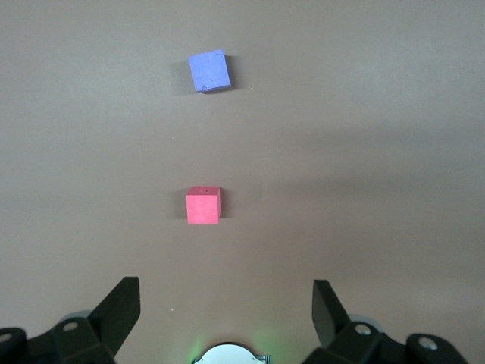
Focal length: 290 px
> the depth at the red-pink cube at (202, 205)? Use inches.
~22.3in
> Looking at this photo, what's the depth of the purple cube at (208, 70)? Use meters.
~0.501m
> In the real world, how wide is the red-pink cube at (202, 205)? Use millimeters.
~65mm
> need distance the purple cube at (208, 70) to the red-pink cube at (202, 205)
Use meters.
~0.244m
